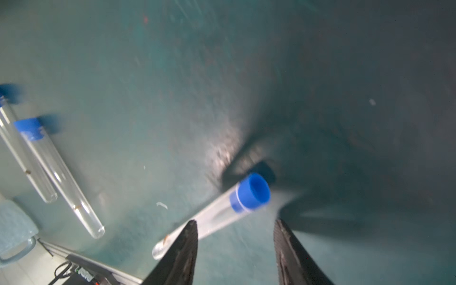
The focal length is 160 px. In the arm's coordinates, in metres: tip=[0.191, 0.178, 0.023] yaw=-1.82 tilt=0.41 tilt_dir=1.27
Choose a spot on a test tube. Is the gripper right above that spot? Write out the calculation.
Test tube: pixel (57, 171)
Spot straight below the gripper: (239, 216)
Gap right in the picture: about -0.225 m
Gap up in the picture: about -0.026 m, ignoring height (the point only appears above the landing spot because of the viewpoint)
Picture right, in the arm's axes = (cos(yaw), sin(yaw)) = (cos(-1.82), sin(-1.82)) = (-0.247, -0.969)
Picture up, in the arm's axes = (-sin(yaw), cos(yaw)) = (0.969, -0.247)
Move = gap right * picture right + gap up * picture up = -0.225 * (-0.247, -0.969) + (-0.026) * (0.969, -0.247) = (0.030, 0.224) m
Goal = tip + move = (0.191, 0.178) + (0.030, 0.224) = (0.221, 0.402) m
Distance to move = sqrt(0.030^2 + 0.224^2) = 0.226 m
Lined up (within 0.02 m)? 0.226 >= 0.02, so no
